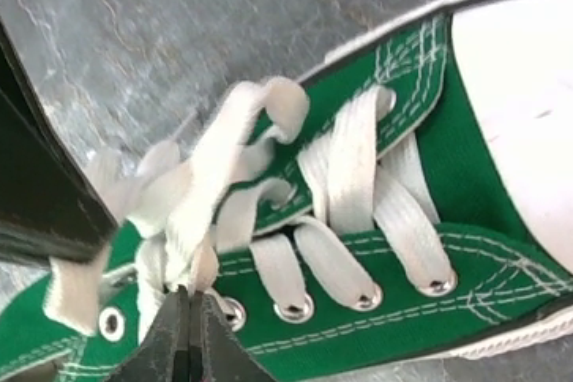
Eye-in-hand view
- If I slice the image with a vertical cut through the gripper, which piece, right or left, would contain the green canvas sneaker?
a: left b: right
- b
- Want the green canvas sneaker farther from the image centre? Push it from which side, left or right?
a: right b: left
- b
